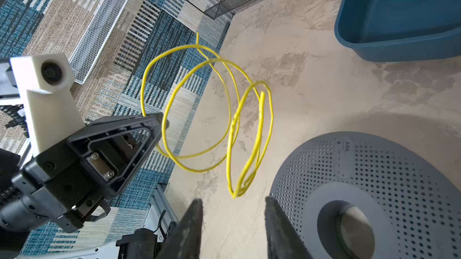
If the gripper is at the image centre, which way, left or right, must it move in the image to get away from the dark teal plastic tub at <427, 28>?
Left

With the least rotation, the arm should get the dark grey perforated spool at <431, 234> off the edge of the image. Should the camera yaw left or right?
Left

